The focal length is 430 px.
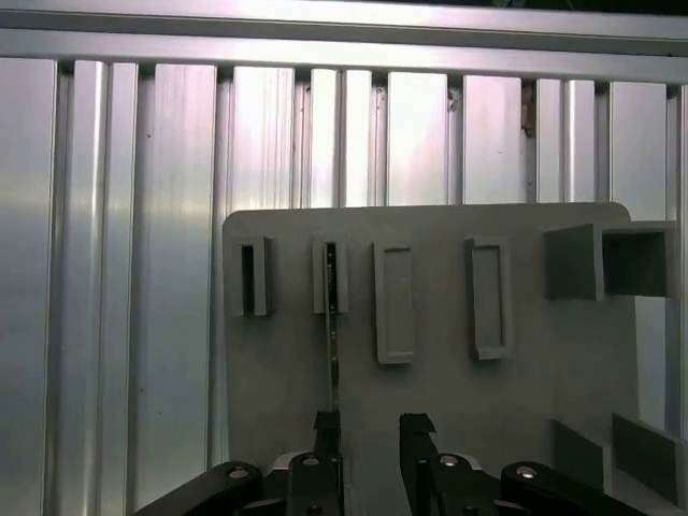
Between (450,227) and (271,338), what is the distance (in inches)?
4.05

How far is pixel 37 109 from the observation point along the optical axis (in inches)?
8.34

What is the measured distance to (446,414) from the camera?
20.8 cm

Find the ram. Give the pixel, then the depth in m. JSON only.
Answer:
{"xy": [331, 356], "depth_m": 0.203}

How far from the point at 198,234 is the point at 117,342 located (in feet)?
0.220

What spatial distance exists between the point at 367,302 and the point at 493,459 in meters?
0.100

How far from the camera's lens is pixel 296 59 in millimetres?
218

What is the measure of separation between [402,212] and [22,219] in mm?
190

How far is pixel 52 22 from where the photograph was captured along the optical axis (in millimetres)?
214

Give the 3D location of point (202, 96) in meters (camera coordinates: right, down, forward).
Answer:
(-0.071, -0.086, 0.216)

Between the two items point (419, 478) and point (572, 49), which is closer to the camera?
point (419, 478)

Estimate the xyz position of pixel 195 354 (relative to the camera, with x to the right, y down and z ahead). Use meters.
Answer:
(-0.074, 0.045, 0.213)

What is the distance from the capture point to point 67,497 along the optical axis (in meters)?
0.208

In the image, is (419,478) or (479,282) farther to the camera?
(479,282)

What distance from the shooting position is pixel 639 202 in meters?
0.224

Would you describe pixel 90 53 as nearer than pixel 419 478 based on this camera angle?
No

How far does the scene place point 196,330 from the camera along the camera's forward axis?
8.40 inches

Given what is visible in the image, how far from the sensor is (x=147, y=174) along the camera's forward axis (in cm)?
21.7
